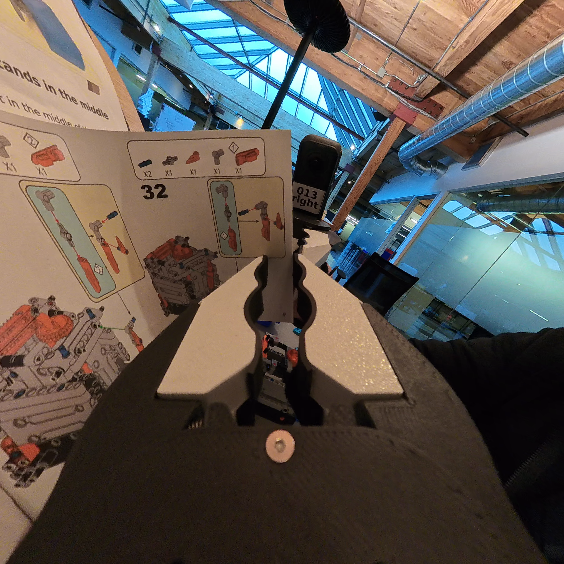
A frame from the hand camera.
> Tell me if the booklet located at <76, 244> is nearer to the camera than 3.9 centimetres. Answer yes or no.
no
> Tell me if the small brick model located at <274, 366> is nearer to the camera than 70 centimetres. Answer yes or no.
yes
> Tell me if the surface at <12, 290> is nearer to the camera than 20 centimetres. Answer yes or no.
yes
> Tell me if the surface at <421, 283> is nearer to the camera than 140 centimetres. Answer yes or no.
no
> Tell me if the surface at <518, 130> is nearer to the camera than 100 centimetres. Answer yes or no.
no
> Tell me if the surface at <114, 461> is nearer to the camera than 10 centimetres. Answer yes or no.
yes
